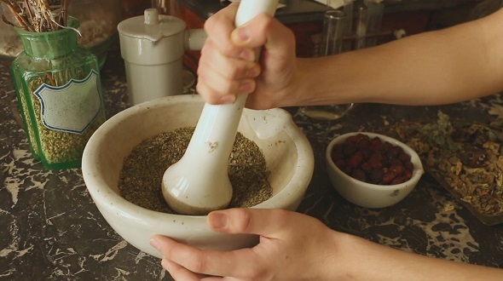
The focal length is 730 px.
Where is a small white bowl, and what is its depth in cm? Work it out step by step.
Pixel: (369, 189)
Endpoints: (328, 174), (417, 182)
Span in the image = √((417 − 328)² + (182 − 174)²) = 89 px
Actual span ≈ 10.3 cm
Distance from the camera = focal length × actual span / span in the image = 730 × 10.3 / 89 = 84.5 cm
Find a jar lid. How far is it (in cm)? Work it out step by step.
Pixel: (151, 25)
Endpoints: (117, 27), (185, 24)
Span in the image = √((185 − 117)² + (27 − 24)²) = 68 px
Actual span ≈ 8.7 cm
Distance from the camera = focal length × actual span / span in the image = 730 × 8.7 / 68 = 93.4 cm
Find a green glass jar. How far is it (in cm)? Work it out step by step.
Pixel: (57, 95)
Endpoints: (52, 32), (66, 167)
Span in the image = √((66 − 52)² + (167 − 32)²) = 136 px
Actual span ≈ 15.8 cm
Distance from the camera = focal length × actual span / span in the image = 730 × 15.8 / 136 = 84.8 cm
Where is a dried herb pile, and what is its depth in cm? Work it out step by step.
Pixel: (171, 151)
Endpoints: (122, 169), (267, 171)
Span in the image = √((267 − 122)² + (171 − 169)²) = 145 px
Actual span ≈ 16.7 cm
Distance from the camera = focal length × actual span / span in the image = 730 × 16.7 / 145 = 84.1 cm
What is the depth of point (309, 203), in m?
0.874
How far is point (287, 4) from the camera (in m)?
1.066
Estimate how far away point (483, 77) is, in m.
0.900
